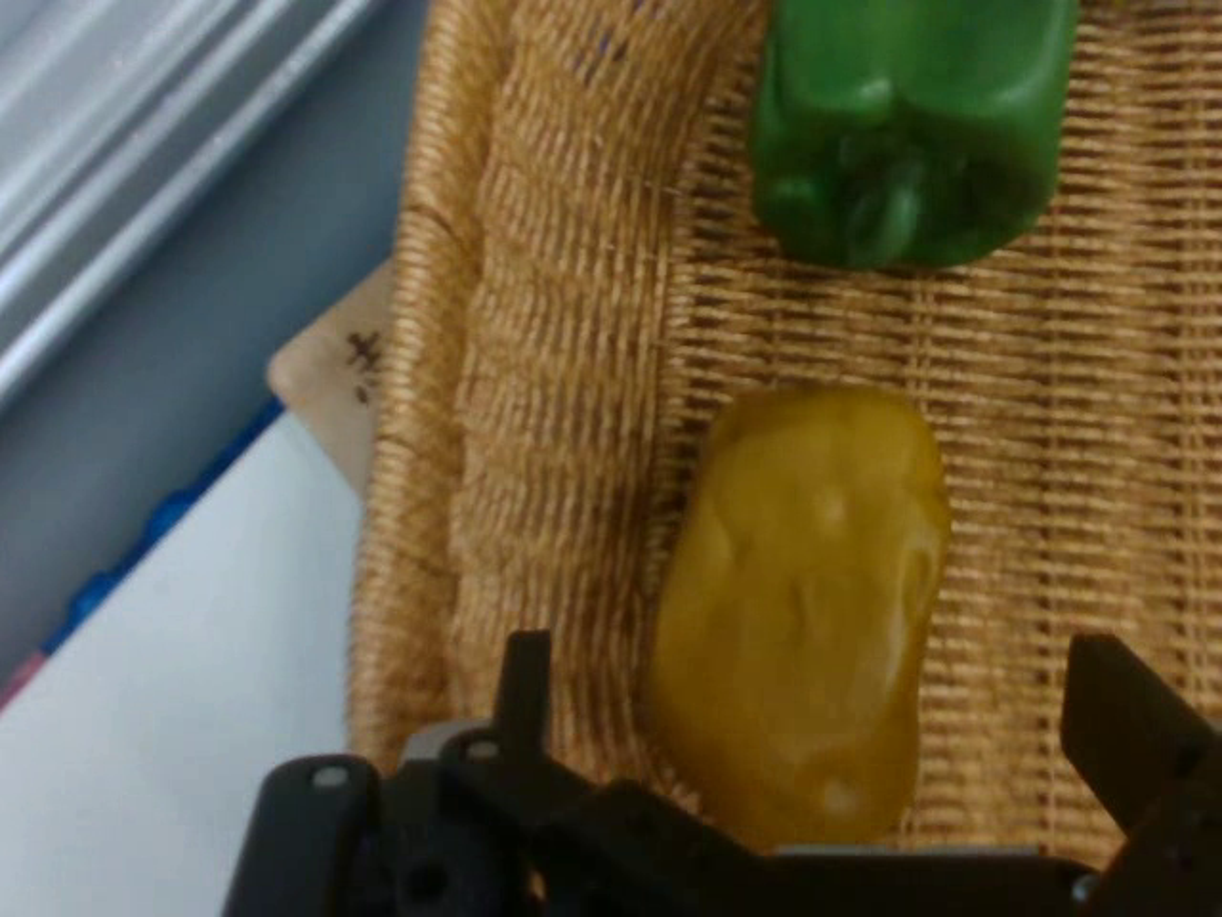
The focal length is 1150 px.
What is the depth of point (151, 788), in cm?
29.1
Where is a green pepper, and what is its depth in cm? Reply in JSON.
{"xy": [915, 117], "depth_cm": 21.9}
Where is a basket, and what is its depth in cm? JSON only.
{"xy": [518, 383], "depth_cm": 25.3}
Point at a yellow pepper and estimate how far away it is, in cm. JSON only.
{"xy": [802, 602], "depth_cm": 21.1}
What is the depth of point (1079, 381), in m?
0.253
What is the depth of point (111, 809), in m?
0.291
